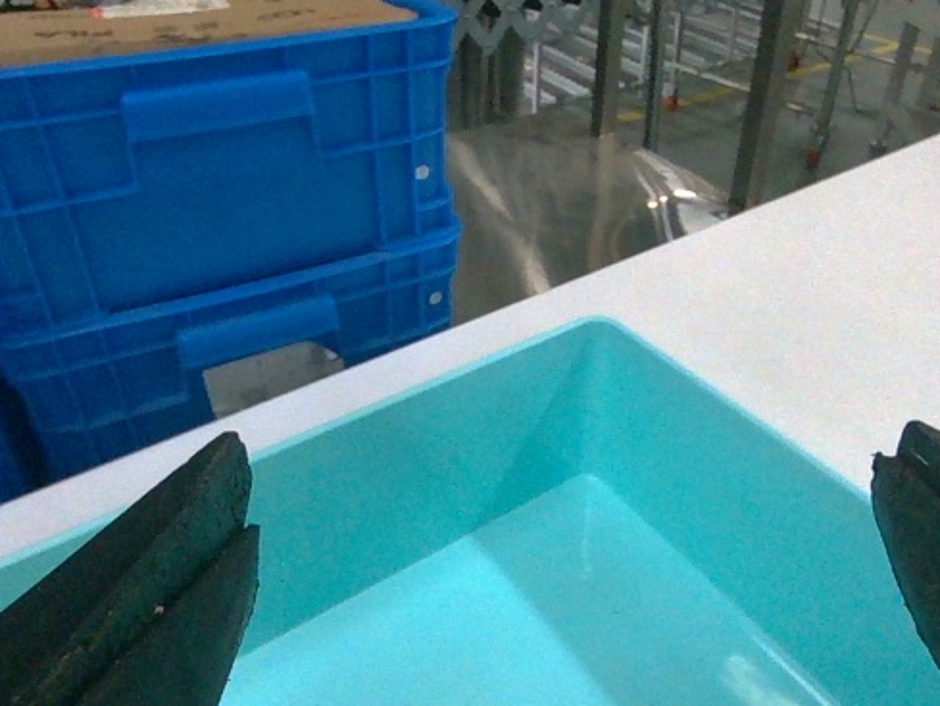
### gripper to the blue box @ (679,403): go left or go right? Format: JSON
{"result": "right"}

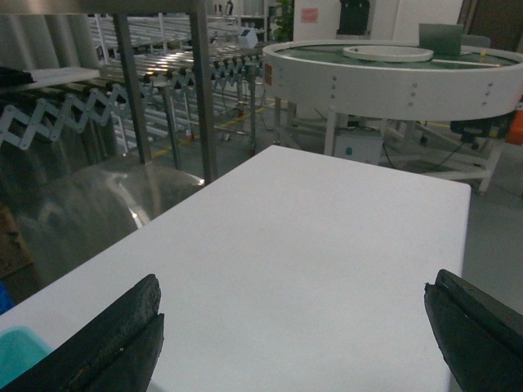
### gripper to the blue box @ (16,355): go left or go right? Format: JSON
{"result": "left"}

